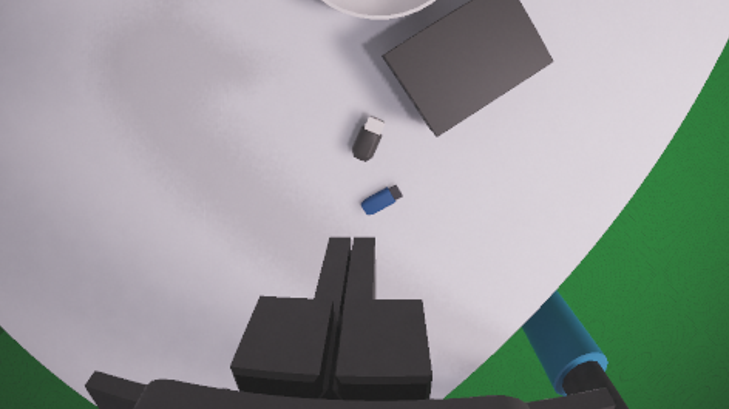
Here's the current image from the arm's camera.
In the left-right direction, the plug at (380,199) is displaced from the claw by 0.006 m to the right.
In the left-right direction, the box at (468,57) is displaced from the claw by 0.079 m to the right.
In the left-right direction, pixel (513,147) is displaced from the claw by 0.142 m to the right.
In the left-right direction, pixel (457,71) is displaced from the claw by 0.070 m to the right.
